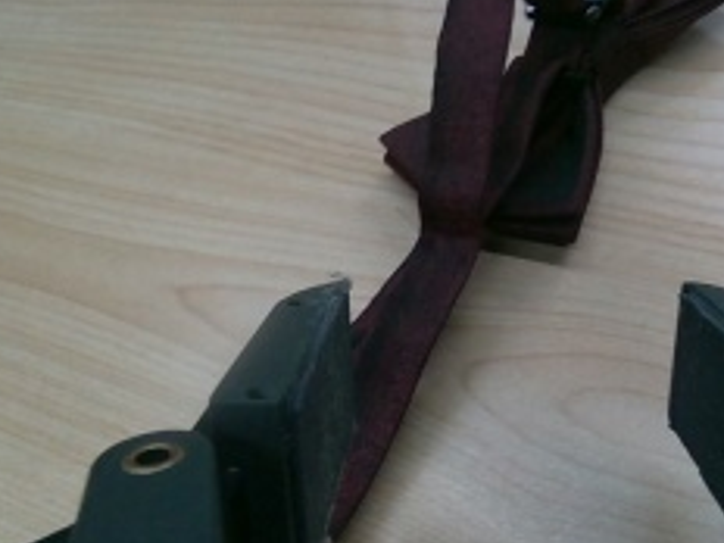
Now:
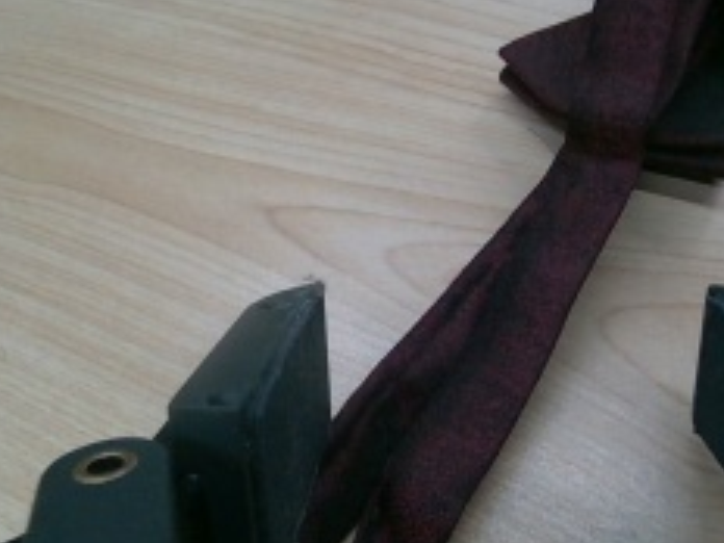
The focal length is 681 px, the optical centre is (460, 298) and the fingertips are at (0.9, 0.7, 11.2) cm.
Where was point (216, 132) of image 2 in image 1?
[135, 221]
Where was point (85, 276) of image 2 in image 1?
[14, 359]
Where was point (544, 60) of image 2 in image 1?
[417, 146]
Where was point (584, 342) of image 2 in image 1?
[447, 393]
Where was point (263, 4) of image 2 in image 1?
[182, 100]
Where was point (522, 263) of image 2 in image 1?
[386, 329]
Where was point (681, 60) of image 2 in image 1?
[522, 144]
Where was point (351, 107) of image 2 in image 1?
[255, 192]
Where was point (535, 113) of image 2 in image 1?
[413, 191]
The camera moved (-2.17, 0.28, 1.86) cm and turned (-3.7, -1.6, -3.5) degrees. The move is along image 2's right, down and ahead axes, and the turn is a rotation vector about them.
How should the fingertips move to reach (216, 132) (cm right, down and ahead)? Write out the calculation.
Match in image 1: (135, 221)
Lens distortion: small
Without the rotation = (135, 221) rotated by (3.7, 1.6, 3.5) degrees = (161, 158)
Shift in x = 161 - 216 = -55 px
Pixels from centre = 161 - 460 = -299 px
Depth = (focal length * move right - pixels from centre * move ahead) / shift = (681 * (-2.17) - (-299) * 1.86) / (-55) = (-1477.77 - (-556.14)) / (-55) = -921.63 / (-55) = 16.8 cm
Right of the camera = (x - centre x) * depth / focal length = (216 - 460) * 16.8 / 681 = -6.0 cm
Down from the camera = (y - centre y) * depth / focal length = (132 - 298) * 16.8 / 681 = -4.1 cm
From the fingertips = (right, down, depth) - fingertips = (-6.0, -4.1, 16.8) - (0.9, 0.7, 11.2) = (-6.9, -4.8, 5.6) cm
Between the fingers? no
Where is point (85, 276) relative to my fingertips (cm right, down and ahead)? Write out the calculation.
Match in image 1: (14, 359)
Lens distortion: small
Without the rotation = (14, 359) rotated by (3.7, 1.6, 3.5) degrees = (40, 288)
Shift in x = 40 - 85 = -45 px
Pixels from centre = 40 - 460 = -420 px
Depth = (focal length * move right - pixels from centre * move ahead) / shift = (681 * (-2.17) - (-420) * 1.86) / (-45) = (-1477.77 - (-781.2)) / (-45) = -696.57 / (-45) = 15.5 cm
Right of the camera = (x - centre x) * depth / focal length = (85 - 460) * 15.5 / 681 = -8.5 cm
Down from the camera = (y - centre y) * depth / focal length = (276 - 298) * 15.5 / 681 = -0.5 cm
From the fingertips = (right, down, depth) - fingertips = (-8.5, -0.5, 15.5) - (0.9, 0.7, 11.2) = (-9.4, -1.2, 4.3) cm
Between the fingers? no
